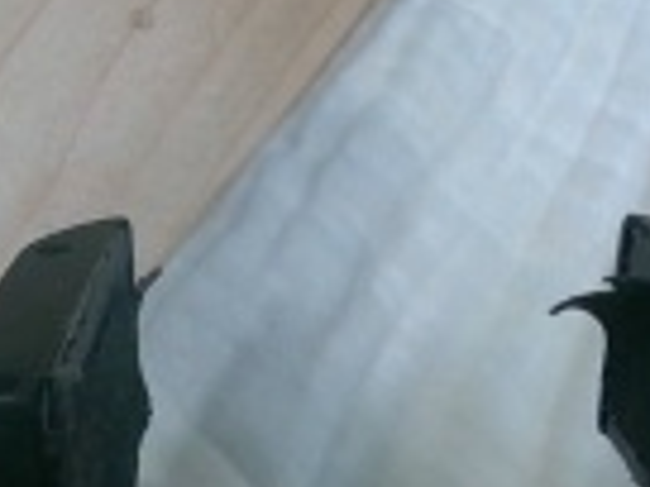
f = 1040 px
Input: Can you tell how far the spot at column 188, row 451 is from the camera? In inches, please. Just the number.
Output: 5.3
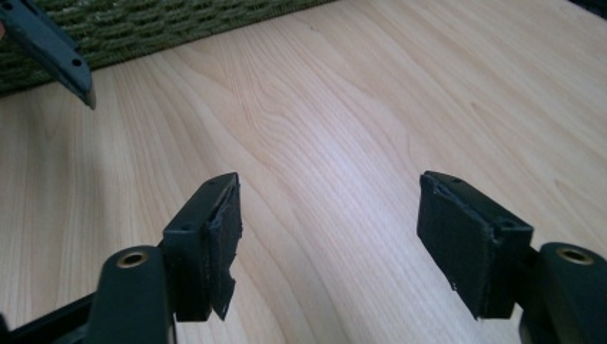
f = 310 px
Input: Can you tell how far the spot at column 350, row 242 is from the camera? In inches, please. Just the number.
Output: 6.8
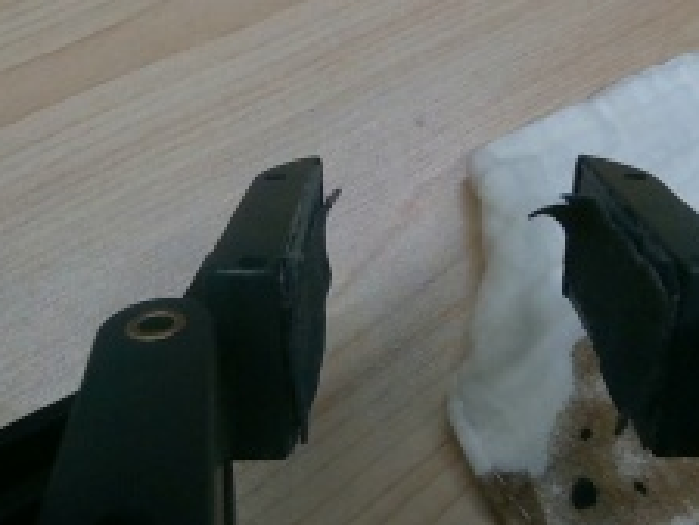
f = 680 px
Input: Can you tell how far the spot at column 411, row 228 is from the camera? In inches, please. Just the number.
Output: 5.3
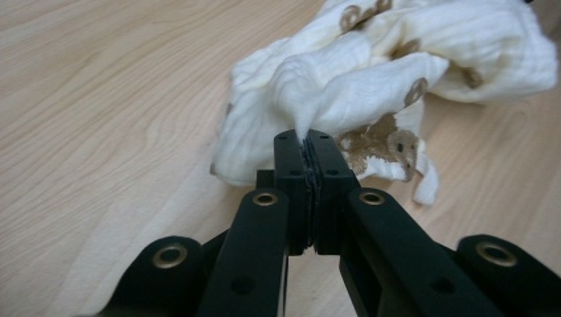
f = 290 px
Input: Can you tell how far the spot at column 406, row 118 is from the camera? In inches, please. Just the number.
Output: 6.4
